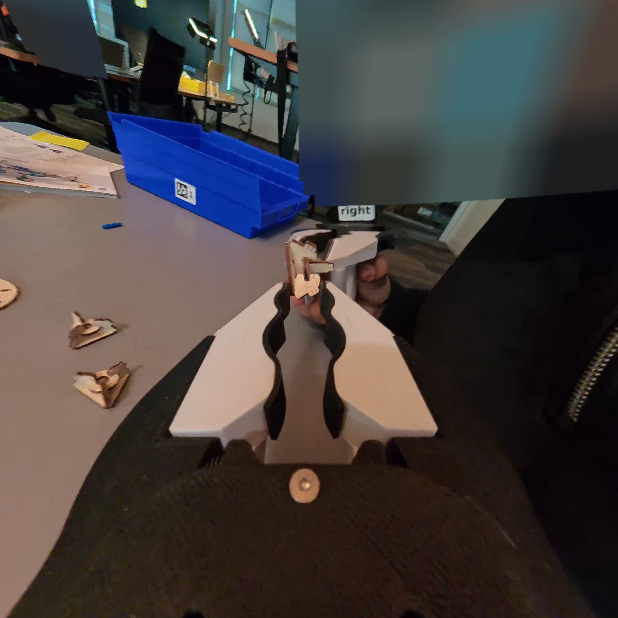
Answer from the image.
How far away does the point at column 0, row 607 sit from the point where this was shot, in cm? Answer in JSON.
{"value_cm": 11}
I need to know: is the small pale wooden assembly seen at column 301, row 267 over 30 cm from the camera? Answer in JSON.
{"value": false}
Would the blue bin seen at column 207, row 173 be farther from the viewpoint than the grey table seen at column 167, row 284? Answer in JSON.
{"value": true}
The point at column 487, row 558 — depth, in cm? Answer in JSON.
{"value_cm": 4}
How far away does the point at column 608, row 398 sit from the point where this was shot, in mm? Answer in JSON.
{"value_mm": 119}
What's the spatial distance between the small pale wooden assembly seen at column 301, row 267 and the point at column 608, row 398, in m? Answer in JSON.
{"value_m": 0.16}
